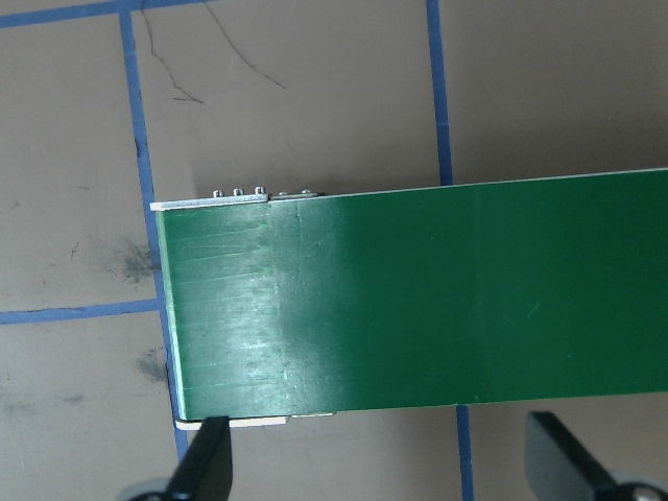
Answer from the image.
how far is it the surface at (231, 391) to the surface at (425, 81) About 274 mm.
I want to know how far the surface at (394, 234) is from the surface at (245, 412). About 162 mm.
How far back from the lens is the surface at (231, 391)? About 337 mm.
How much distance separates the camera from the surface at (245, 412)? About 337 mm.
